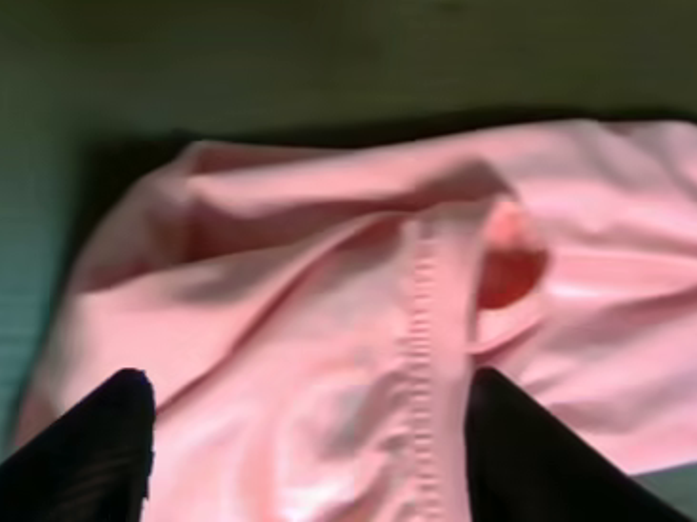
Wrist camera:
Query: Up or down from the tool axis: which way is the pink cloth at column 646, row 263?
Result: down
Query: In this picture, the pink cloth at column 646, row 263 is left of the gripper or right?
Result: right
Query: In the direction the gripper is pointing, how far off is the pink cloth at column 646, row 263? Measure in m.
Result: 0.160
